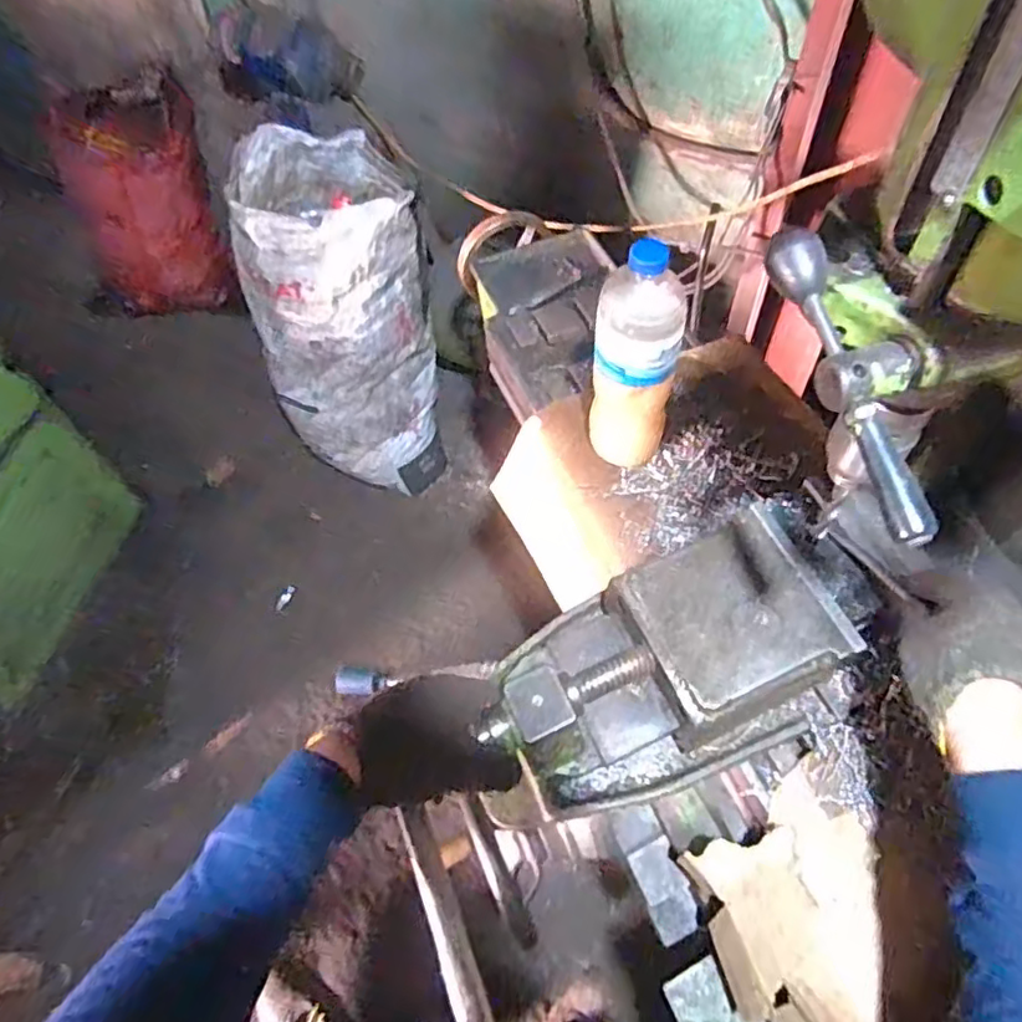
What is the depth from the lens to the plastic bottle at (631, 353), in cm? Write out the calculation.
Edge pixels: (652, 237), (621, 468)
Physical span parallel to the image plane ≈ 22.0 cm
Apparent span = √((652 − 621)² + (468 − 237)²) = 233 px
Focal length ≈ 720 px
Distance = focal length × physical span ÷ apparent span = 720 × 22.0 ÷ 233 = 68.0 cm
